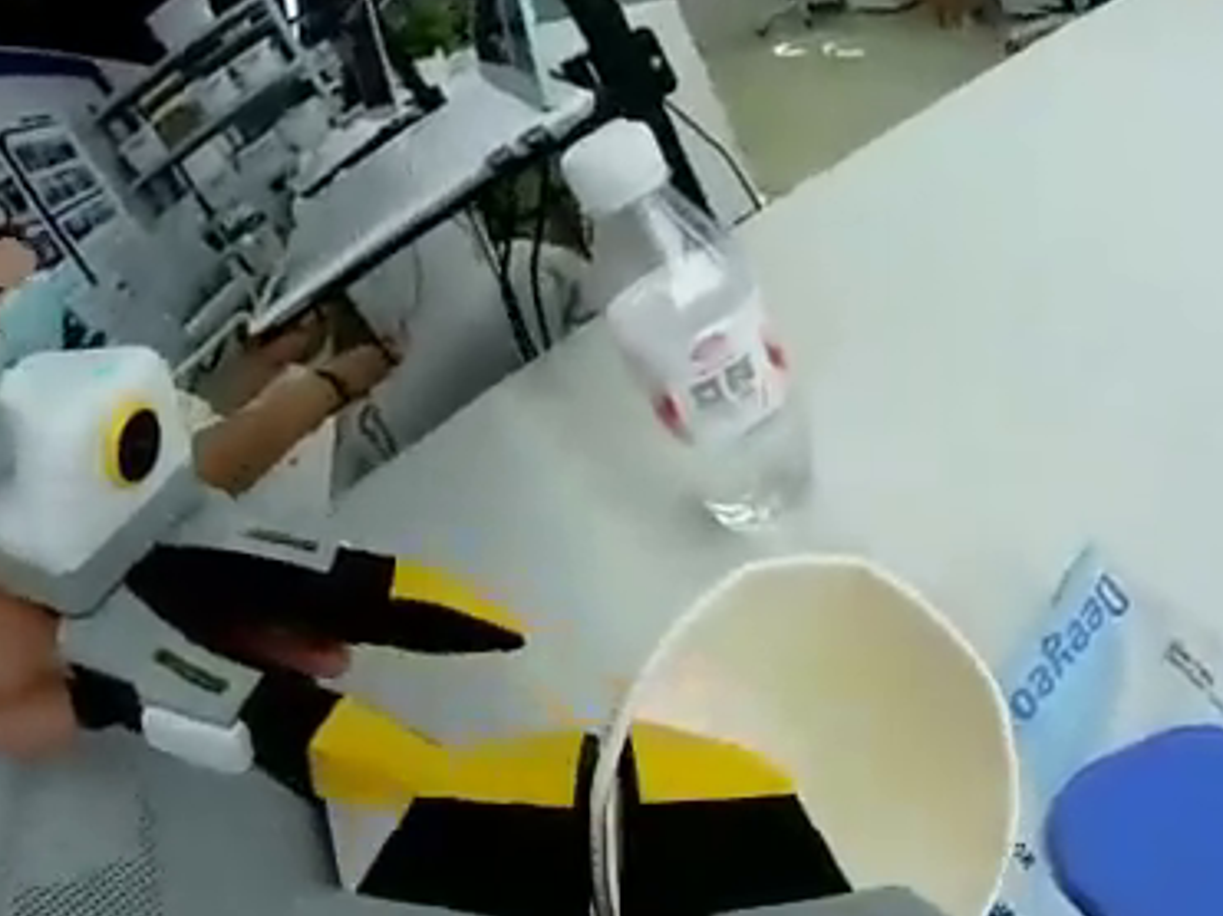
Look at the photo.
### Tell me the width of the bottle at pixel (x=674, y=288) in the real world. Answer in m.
0.051

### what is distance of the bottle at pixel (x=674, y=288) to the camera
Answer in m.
0.224

